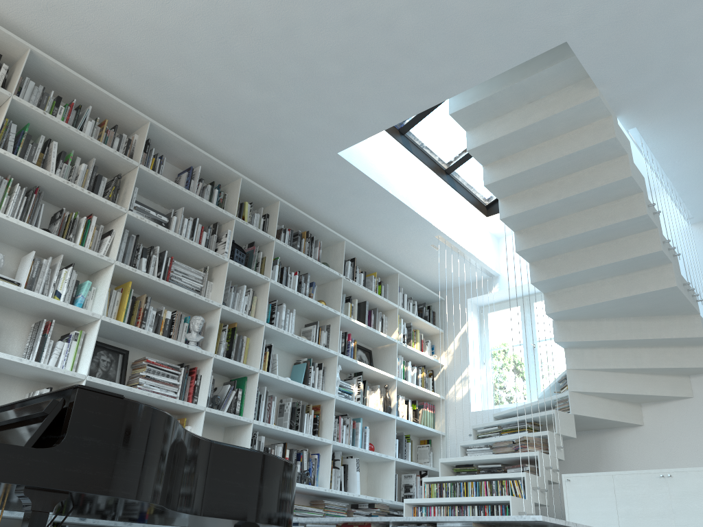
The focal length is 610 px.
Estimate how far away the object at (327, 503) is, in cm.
496.0
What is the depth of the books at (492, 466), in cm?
470.6
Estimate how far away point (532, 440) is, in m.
4.627
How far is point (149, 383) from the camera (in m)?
3.997
